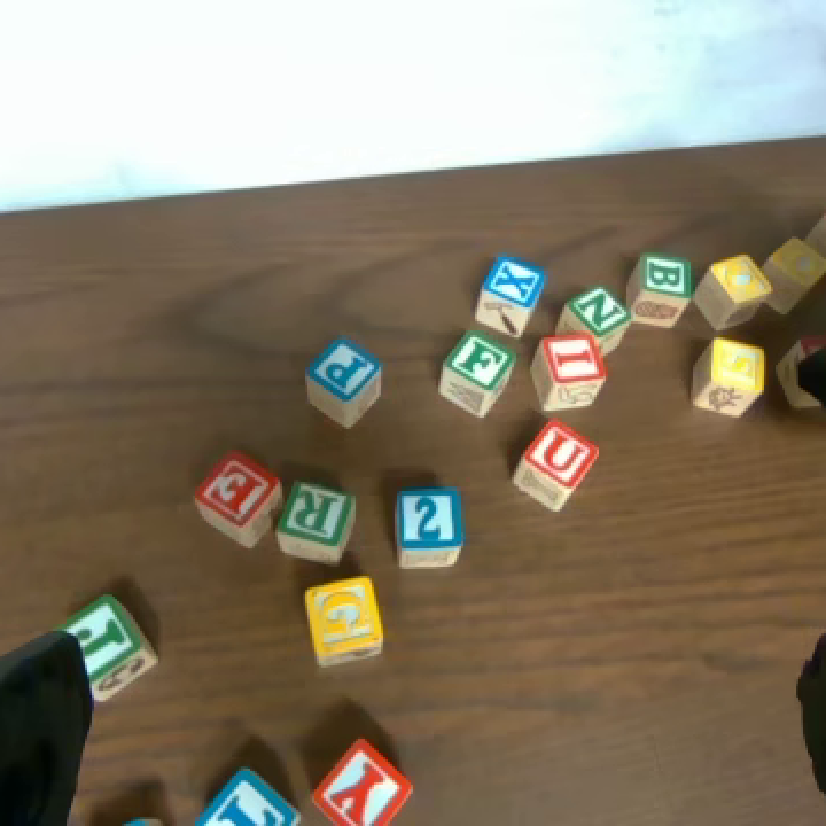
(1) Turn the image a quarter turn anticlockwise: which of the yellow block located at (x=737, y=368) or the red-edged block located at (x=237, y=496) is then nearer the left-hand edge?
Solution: The yellow block.
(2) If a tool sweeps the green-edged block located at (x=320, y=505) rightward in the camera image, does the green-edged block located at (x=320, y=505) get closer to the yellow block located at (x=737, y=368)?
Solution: Yes.
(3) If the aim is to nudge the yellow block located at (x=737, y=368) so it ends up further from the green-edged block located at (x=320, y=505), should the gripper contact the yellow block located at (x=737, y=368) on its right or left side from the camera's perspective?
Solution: Left.
